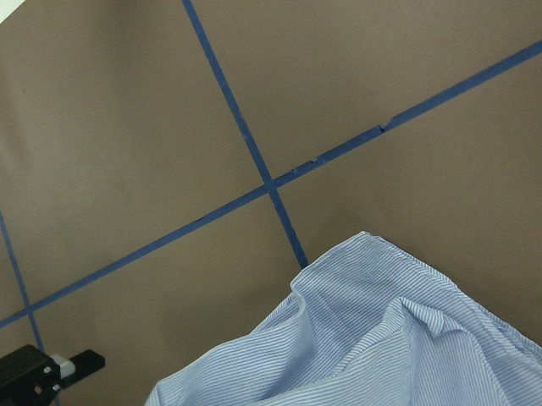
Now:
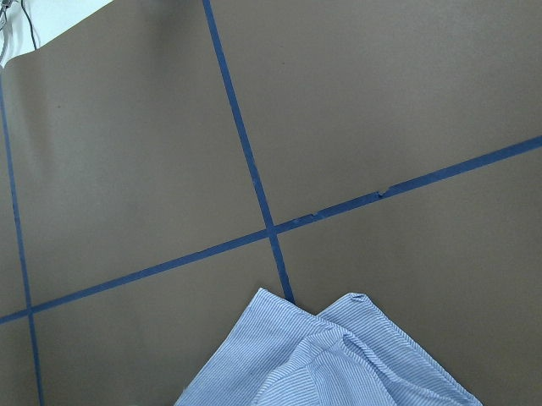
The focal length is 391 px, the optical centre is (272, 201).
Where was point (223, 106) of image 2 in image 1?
[199, 60]
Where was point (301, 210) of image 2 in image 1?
[299, 158]
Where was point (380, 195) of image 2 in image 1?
[382, 129]
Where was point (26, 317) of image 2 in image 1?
[27, 317]
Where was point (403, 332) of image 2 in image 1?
[425, 268]
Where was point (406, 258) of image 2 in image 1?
[418, 191]
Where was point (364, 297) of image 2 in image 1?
[379, 238]
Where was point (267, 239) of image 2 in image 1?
[267, 195]
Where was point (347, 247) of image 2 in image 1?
[354, 189]
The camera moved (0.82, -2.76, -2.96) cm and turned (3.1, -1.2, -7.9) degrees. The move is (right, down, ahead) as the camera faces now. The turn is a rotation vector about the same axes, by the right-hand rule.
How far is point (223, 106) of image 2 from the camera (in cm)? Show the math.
Same point in image 1: (199, 60)
Lens distortion: small
With the camera's turn undone = (199, 60) rotated by (-3.1, 1.2, 7.9) degrees = (227, 76)
Parallax in y = 76 − 106 = -30 px
Pixels from centre = 76 − 201 = -125 px
Depth = (focal length × move down − pixels from centre × move ahead) ÷ parallax = (391 × (-2.76) − (-125) × (-2.96)) ÷ (-30) = (-1079.16 − 370) ÷ (-30) = -1449.16 ÷ (-30) = 48.3 cm
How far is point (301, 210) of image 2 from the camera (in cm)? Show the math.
Same point in image 1: (299, 158)
Lens distortion: small
With the camera's turn undone = (299, 158) rotated by (-3.1, 1.2, 7.9) degrees = (311, 184)
Parallax in y = 184 − 210 = -26 px
Pixels from centre = 184 − 201 = -17 px
Depth = (focal length × move down − pixels from centre × move ahead) ÷ parallax = (391 × (-2.76) − (-17) × (-2.96)) ÷ (-26) = (-1079.16 − 50.32) ÷ (-26) = -1129.48 ÷ (-26) = 43.4 cm
